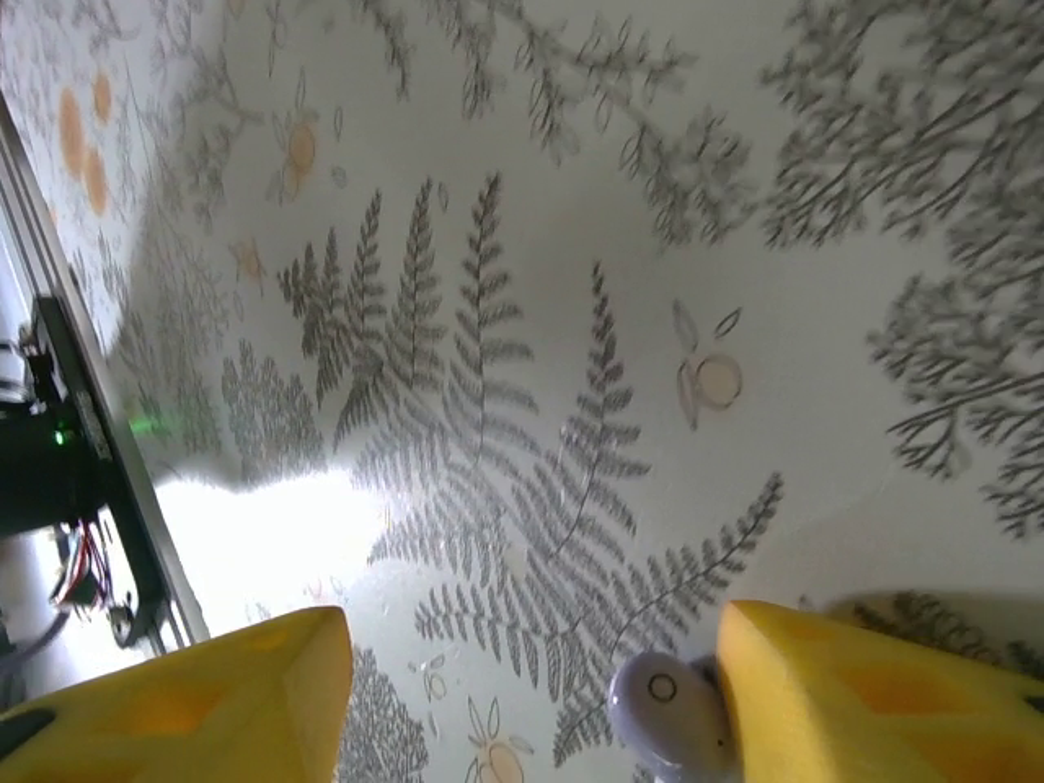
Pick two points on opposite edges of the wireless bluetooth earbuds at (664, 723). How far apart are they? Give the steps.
Physical size ≈ 1.7 cm
Edge pixels: (616, 737), (725, 707)
Apparent size = √((725 − 616)² + (737 − 707)²) = 113 px
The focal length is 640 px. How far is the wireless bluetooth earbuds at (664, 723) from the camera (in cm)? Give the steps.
Distance from the camera = focal length × physical size ÷ apparent size = 640 × 1.7 ÷ 113 = 9.6 cm
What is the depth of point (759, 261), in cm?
8.7
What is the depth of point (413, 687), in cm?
15.9
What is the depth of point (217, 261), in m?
0.206
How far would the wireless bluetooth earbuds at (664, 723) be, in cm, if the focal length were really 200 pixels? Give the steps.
Distance from the camera = focal length × physical size ÷ apparent size = 200 × 1.7 ÷ 113 = 3.0 cm
